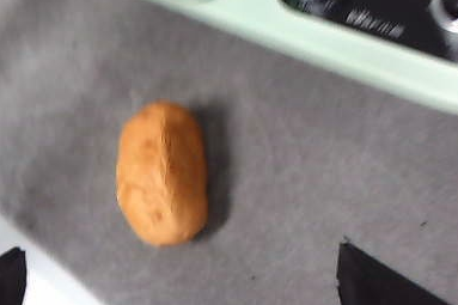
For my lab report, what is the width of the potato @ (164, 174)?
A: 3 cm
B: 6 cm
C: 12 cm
B
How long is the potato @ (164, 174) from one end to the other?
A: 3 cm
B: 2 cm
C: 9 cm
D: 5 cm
C
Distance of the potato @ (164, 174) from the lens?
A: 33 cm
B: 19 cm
A
